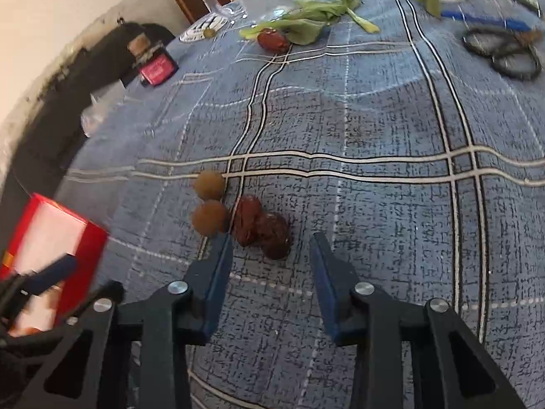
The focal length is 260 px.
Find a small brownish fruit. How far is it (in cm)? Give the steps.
Location: (210, 215)
Edges: (210, 200), (210, 236)
Span in the image = 236 − 200 = 36 px
Real span ≈ 2.3 cm
Depth = focal length × real span ÷ span in the image = 260 × 2.3 ÷ 36 = 16.6 cm
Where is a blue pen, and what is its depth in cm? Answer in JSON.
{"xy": [450, 14], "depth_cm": 19.6}
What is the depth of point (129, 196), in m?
0.23
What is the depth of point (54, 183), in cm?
79.7
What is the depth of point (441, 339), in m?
0.05
